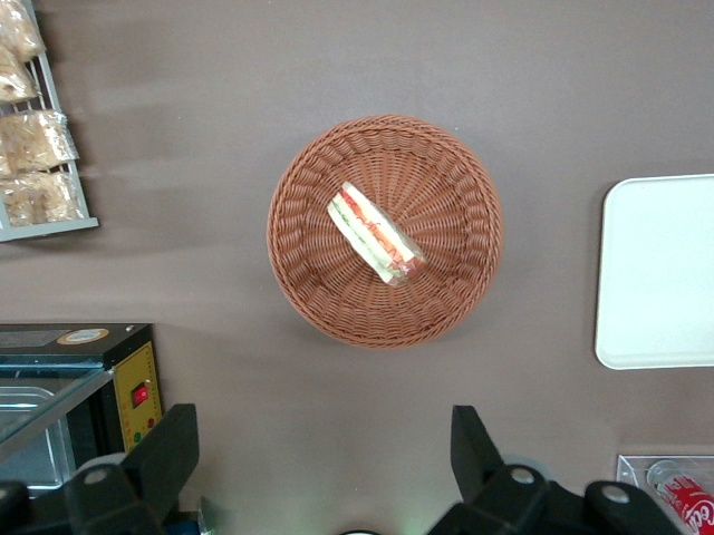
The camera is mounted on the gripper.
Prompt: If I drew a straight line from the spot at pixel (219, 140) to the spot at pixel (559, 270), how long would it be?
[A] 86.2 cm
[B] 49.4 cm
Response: B

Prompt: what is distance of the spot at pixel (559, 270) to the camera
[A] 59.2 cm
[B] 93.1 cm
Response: A

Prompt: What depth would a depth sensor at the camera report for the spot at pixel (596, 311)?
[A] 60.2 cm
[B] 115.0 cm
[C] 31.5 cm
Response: A

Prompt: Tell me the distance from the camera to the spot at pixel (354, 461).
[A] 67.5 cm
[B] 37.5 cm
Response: A

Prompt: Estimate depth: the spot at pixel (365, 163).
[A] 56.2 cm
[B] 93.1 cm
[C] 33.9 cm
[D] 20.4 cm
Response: A

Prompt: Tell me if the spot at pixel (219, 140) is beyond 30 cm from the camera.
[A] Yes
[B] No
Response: A

